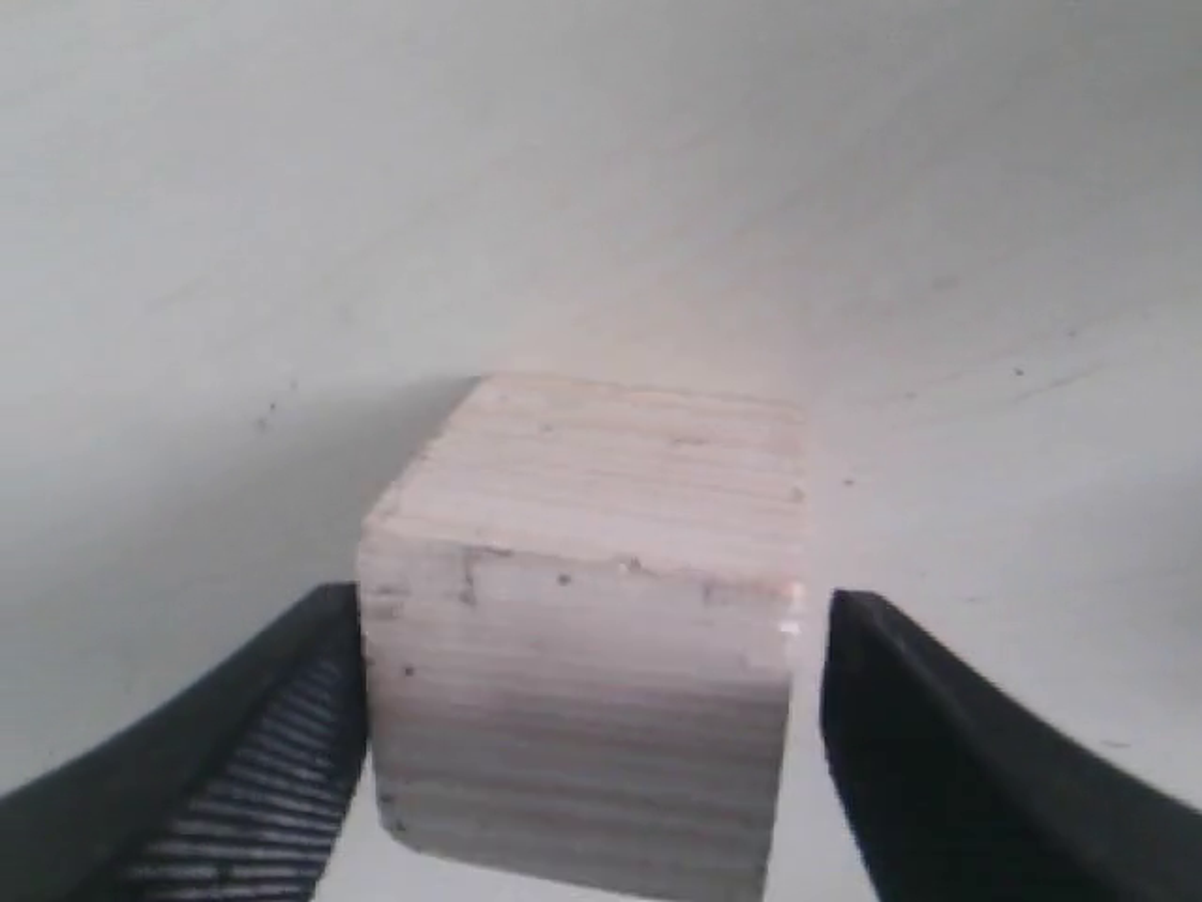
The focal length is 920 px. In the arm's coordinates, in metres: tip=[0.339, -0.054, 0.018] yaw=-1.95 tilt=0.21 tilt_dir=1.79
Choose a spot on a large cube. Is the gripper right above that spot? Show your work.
Large cube: at (583, 562)
Going straight down, the gripper lands at: (610, 655)
Error right in the image ≈ -0.001 m
Error up in the image ≈ 0.026 m
Image right, in the arm's axes = (cos(yaw), sin(yaw)) = (cos(-1.95), sin(-1.95)) = (-0.370, -0.929)
Image up, in the arm's axes = (-sin(yaw), cos(yaw)) = (0.929, -0.370)
Move = error right * image right + error up * image up = -0.001 * (-0.370, -0.929) + 0.026 * (0.929, -0.370) = (0.025, -0.009) m
Target = tip + move = (0.339, -0.054) + (0.025, -0.009) = (0.364, -0.063) m
Distance to move = sqrt(0.025^2 + (-0.009)^2) = 0.027 m
Lined up (within 0.02 m)? 0.027 >= 0.02, so no
